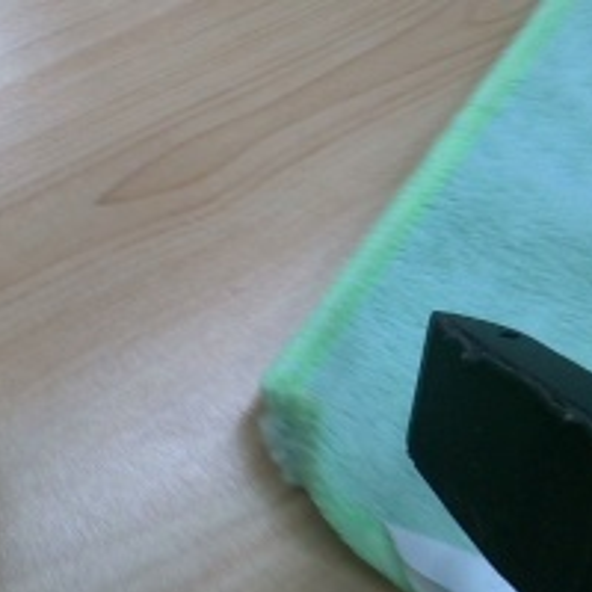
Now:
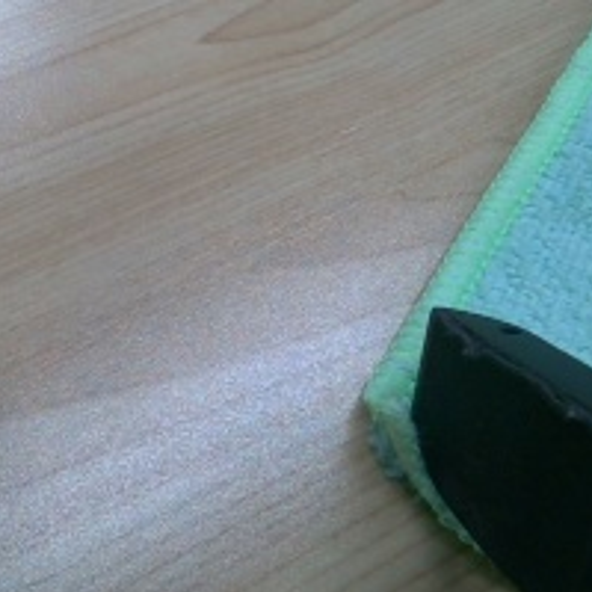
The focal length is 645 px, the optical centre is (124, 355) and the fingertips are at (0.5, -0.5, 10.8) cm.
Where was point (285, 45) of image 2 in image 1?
[176, 203]
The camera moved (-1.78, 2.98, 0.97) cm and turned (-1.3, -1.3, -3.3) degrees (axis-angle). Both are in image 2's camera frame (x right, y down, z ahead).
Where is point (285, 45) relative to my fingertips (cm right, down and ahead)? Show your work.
Same point in image 1: (176, 203)
Lens distortion: small
With the camera's turn undone = (176, 203) rotated by (1.3, 1.3, 3.3) degrees = (200, 191)
Parallax in y = 191 - 45 = 146 px
Pixels from centre = 191 - 355 = -164 px
Depth = (focal length * move down - pixels from centre * move ahead) / parallax = (645 * 2.98 - (-164) * 0.97) / 146 = (1922.1 - (-159.08)) / 146 = 2081.18 / 146 = 14.3 cm
Right of the camera = (x - centre x) * depth / focal length = (285 - 124) * 14.3 / 645 = 3.6 cm
Down from the camera = (y - centre y) * depth / focal length = (45 - 355) * 14.3 / 645 = -6.9 cm
From the fingertips = (right, down, depth) - fingertips = (3.6, -6.9, 14.3) - (0.5, -0.5, 10.8) = (3.1, -6.4, 3.5) cm
Between the fingers? no
